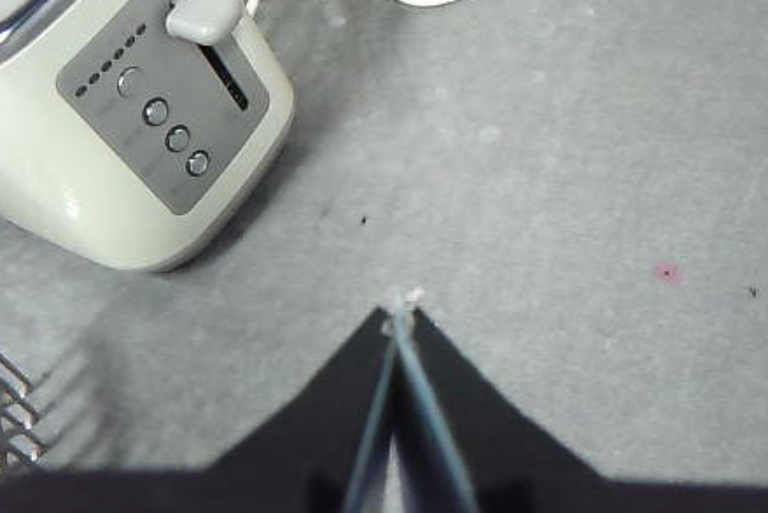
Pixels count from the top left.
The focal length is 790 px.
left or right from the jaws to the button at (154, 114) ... left
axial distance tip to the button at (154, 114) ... 23.8 cm
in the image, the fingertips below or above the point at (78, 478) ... above
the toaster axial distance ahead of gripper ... 19.8 cm
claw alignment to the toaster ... 14.5 cm to the left, 1.1 cm up
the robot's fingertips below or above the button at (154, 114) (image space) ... below
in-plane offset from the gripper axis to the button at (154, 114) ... 11.9 cm to the left, 3.7 cm down
